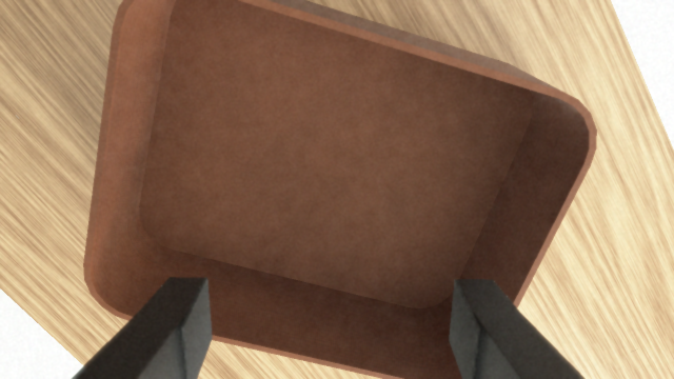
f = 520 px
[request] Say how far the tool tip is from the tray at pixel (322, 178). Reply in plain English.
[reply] The straight-line distance between the gripper tips and the tray is 3.0 inches.
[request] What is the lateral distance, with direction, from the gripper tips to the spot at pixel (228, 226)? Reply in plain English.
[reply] The side offset from the fingertips to the spot at pixel (228, 226) works out to 1.7 inches left.
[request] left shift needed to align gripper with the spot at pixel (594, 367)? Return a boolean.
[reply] False
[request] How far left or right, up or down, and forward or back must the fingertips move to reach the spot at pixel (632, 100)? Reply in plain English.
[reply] Seen from the gripper's frame, the fingertips reach the spot at pixel (632, 100) by moving 4.5 inches right, 1.7 inches up and 3.0 inches forward.
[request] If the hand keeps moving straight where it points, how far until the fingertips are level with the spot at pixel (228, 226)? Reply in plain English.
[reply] For the fingertips to be even with the spot at pixel (228, 226), the arm must advance 3.0 inches.
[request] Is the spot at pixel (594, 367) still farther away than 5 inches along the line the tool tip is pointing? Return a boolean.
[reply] False
